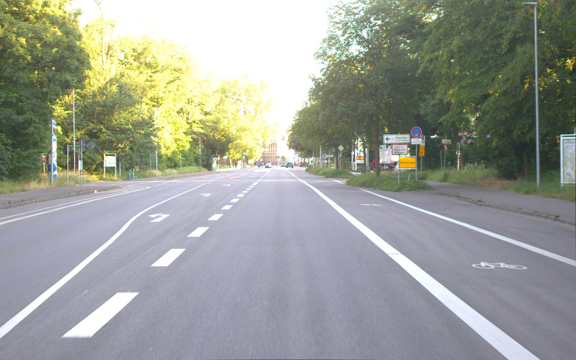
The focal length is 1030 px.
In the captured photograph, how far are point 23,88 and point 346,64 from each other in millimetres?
19947

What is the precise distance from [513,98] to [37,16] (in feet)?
105

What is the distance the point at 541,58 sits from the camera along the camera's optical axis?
48154mm

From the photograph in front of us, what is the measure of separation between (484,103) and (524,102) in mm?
5538

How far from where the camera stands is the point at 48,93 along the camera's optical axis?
67024 millimetres

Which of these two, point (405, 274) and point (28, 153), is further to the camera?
point (28, 153)

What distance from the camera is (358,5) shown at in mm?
61018

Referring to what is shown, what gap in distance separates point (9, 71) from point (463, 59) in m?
28.9

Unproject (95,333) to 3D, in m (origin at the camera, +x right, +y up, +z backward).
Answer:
(-1.66, -1.36, -8.95)

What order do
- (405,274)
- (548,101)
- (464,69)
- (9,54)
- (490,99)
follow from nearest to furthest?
(405,274) < (548,101) < (464,69) < (490,99) < (9,54)

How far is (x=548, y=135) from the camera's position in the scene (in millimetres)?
46836

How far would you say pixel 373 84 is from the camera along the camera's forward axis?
65046 mm

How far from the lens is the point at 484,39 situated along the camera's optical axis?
173 ft

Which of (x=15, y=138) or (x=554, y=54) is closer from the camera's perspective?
(x=554, y=54)

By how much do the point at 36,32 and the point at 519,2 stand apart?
28390 mm

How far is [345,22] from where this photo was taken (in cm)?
6284

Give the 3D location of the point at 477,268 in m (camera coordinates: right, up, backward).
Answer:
(2.76, -1.31, -14.77)

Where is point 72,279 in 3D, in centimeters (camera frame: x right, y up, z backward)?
(-274, -131, -1319)

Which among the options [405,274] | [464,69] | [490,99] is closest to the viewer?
[405,274]

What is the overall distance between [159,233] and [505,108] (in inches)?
1238

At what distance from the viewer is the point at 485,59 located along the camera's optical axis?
51.6 m

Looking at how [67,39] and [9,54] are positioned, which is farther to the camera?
[9,54]

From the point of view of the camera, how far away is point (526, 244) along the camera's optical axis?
19.2 m
